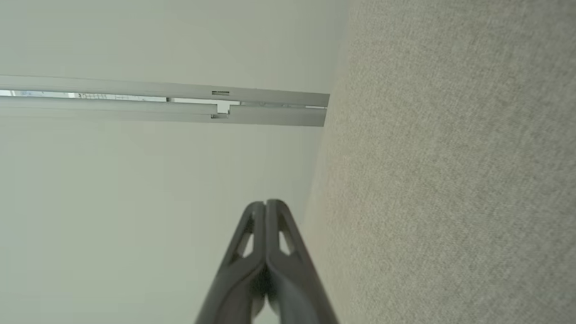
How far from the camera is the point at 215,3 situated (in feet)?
2.061

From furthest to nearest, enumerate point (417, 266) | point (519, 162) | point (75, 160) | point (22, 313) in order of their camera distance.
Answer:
point (22, 313)
point (75, 160)
point (417, 266)
point (519, 162)

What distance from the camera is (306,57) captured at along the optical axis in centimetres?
70.9

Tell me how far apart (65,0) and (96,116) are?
0.212 m

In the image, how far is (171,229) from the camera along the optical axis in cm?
83.6

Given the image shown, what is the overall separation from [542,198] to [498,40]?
0.244ft

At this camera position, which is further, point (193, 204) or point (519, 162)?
point (193, 204)

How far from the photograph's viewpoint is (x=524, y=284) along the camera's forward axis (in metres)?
0.148

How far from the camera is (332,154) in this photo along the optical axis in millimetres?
380

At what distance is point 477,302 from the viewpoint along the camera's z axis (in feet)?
0.559

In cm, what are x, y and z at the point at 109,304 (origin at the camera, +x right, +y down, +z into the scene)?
(-49.3, 39.7, 91.3)

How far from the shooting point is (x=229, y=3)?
0.632 m

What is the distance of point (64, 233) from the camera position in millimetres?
782

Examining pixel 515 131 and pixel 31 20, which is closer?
pixel 515 131

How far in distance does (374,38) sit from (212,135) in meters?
0.502

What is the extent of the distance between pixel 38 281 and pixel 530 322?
3.405ft

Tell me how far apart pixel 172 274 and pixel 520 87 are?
0.916 meters

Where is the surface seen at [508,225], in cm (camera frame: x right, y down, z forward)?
(9.4, 2.8, 15.8)

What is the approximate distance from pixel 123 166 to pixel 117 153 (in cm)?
3.1

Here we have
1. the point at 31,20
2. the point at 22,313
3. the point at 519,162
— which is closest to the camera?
the point at 519,162

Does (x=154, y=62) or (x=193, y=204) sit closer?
(x=154, y=62)

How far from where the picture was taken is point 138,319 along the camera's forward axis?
0.962 metres

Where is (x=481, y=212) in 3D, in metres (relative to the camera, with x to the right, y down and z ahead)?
(0.091, 0.024, 0.172)
